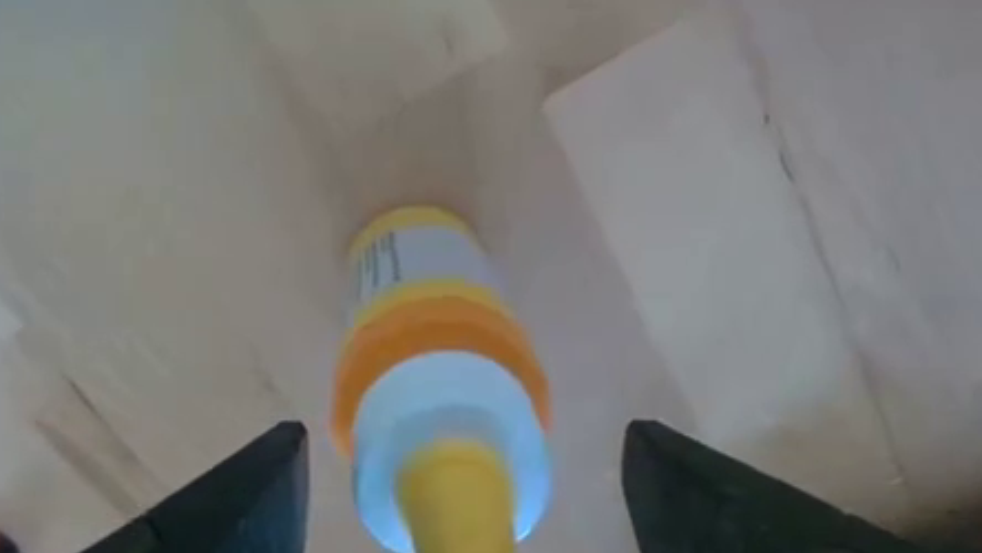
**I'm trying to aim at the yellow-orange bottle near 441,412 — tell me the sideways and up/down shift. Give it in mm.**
4 left, then 14 up

